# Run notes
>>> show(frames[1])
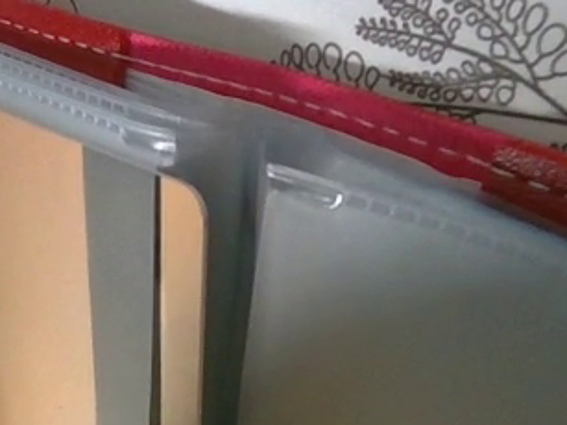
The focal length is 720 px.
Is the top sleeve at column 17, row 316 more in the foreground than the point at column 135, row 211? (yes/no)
no
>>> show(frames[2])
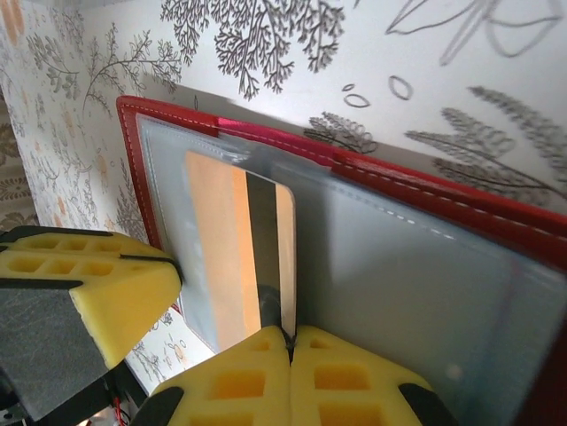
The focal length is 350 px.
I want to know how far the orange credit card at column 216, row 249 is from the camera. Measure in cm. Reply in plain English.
Depth: 11.3 cm.
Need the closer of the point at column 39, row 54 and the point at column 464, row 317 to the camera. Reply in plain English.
That's the point at column 464, row 317.
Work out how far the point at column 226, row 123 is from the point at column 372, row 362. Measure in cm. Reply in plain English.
~7.4 cm
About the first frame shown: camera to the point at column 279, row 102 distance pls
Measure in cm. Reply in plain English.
7.5 cm from the camera.
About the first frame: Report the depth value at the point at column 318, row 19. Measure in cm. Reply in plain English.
Estimated at 7.6 cm.
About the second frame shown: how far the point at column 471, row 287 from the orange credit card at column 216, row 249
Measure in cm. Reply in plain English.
Just about 7.6 cm.
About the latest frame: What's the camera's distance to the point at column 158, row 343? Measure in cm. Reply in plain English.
I'd estimate 22.5 cm.
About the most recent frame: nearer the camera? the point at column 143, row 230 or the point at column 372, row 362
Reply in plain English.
It looks like the point at column 372, row 362 is nearer.
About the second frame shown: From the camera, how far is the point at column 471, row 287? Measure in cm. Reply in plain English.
Roughly 6.0 cm.
